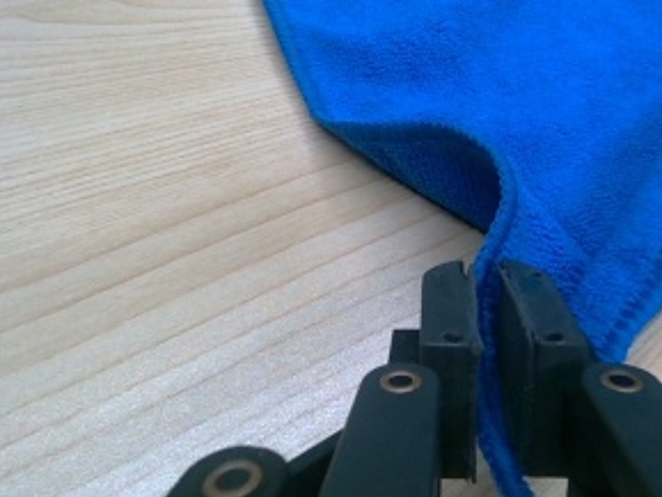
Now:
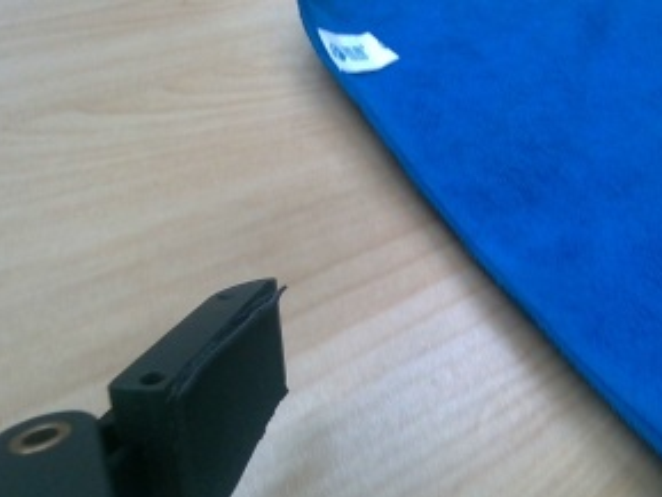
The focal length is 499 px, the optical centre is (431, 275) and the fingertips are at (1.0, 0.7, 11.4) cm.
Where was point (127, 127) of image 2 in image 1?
[75, 36]
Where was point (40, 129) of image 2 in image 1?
out of view
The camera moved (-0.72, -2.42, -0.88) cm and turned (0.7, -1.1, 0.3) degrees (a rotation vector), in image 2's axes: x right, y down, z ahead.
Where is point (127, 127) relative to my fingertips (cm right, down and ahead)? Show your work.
Match in image 1: (75, 36)
Lens distortion: small
Without the rotation = (75, 36) rotated by (-0.7, 1.1, -0.3) degrees = (90, 48)
Shift in y = 48 - 127 = -79 px
Pixels from centre = 48 - 275 = -227 px
Depth = (focal length · move down - pixels from centre · move ahead) / shift = (499 · (-2.42) - (-227) · (-0.88)) / (-79) = (-1207.58 - 199.76) / (-79) = -1407.34 / (-79) = 17.8 cm
Right of the camera ≈ -11.0 cm
Down from the camera ≈ -5.3 cm
From the fingertips = (right, down, depth) - fingertips = (-11.0, -5.3, 17.8) - (1.0, 0.7, 11.4) = (-12.0, -6.0, 6.4) cm
Between the fingers? no
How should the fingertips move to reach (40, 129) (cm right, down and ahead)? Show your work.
Match in image 1: out of view, so can't triangulate
Depth ≈ 17.1 cm
Right of the camera ≈ -13.6 cm
Down from the camera ≈ -5.1 cm
From the fingertips = (right, down, depth) - fingertips = (-13.6, -5.1, 17.1) - (1.0, 0.7, 11.4) = (-14.6, -5.8, 5.7) cm
Between the fingers? no
